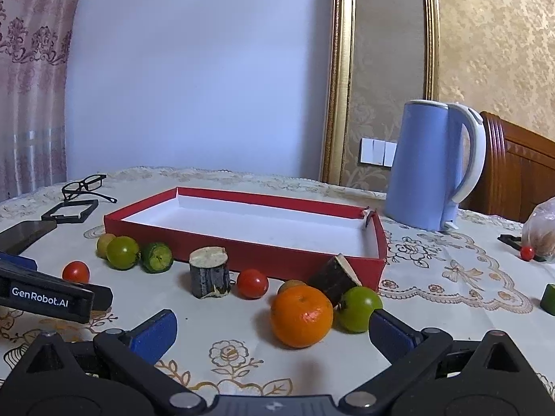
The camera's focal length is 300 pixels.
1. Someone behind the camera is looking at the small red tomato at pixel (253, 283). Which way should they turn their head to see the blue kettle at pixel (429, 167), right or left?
right
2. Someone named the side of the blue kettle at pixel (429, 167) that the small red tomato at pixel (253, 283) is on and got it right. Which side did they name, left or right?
left
